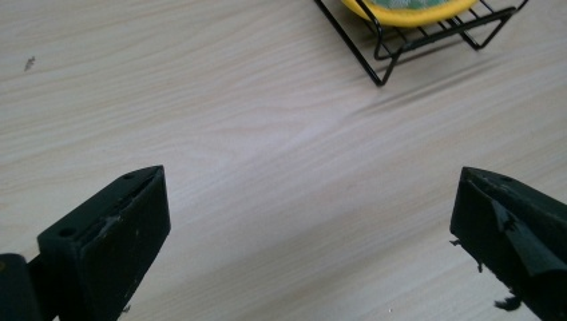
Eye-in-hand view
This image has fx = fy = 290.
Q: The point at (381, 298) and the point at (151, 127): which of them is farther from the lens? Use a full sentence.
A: From the camera's viewpoint, the farther of the point at (381, 298) and the point at (151, 127) is the point at (151, 127).
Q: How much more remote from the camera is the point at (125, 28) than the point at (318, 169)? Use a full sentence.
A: Taking the point at (318, 169) as the reference, the point at (125, 28) is farther away by 0.051 metres.
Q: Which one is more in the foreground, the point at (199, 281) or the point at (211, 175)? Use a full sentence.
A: Comparing the point at (199, 281) and the point at (211, 175), the smaller distance from the camera belongs to the point at (199, 281).
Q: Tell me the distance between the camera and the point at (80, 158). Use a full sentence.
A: The point at (80, 158) has a depth from the camera of 0.209 metres.
